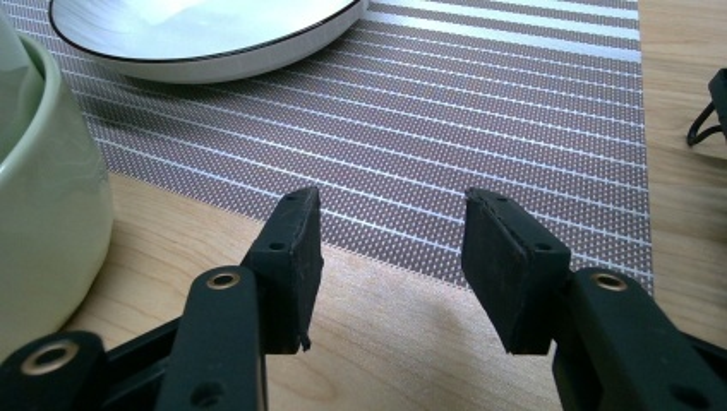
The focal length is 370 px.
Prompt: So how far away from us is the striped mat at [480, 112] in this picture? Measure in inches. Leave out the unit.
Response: 6.8

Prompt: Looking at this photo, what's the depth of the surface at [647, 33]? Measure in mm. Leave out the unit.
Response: 206

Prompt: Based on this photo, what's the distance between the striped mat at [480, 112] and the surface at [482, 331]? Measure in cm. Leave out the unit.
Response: 10.3

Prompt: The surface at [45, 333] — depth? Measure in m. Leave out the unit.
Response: 0.109

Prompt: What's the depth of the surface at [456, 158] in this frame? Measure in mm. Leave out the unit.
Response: 158

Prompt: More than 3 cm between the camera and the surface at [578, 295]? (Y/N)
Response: Y

